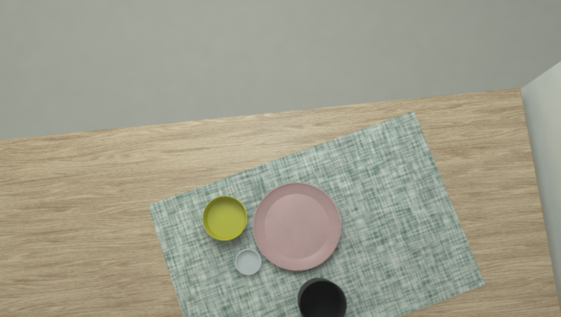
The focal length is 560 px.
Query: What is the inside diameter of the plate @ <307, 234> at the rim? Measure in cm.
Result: 16.7
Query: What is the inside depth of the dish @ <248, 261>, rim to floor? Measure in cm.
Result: 0.9
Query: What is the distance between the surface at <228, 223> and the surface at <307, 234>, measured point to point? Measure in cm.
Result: 15.6
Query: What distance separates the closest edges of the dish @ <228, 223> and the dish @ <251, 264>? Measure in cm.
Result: 3.0
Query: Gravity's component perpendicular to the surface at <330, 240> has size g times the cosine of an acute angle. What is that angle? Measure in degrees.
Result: 27
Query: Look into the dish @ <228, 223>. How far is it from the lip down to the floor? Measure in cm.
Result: 2.8
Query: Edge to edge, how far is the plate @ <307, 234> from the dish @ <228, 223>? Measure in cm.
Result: 1.4
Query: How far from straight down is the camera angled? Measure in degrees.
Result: 10
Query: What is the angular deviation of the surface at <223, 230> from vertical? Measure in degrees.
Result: 90
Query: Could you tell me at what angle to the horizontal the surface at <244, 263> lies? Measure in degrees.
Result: 0
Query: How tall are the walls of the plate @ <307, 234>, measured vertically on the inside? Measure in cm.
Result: 1.3
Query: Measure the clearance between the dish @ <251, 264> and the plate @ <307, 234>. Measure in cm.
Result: 0.7
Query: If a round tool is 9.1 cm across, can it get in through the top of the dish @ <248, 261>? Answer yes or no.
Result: No.
